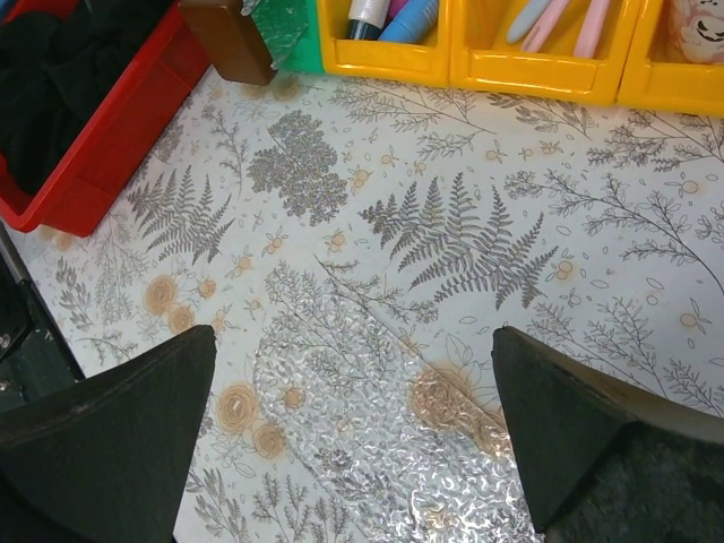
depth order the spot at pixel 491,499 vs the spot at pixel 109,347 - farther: The spot at pixel 109,347
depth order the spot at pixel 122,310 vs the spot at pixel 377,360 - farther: The spot at pixel 122,310
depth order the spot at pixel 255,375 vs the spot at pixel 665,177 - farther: The spot at pixel 255,375
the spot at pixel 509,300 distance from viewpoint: 13.7 inches
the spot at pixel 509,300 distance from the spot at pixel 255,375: 8.4 inches
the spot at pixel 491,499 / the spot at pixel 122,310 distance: 15.2 inches
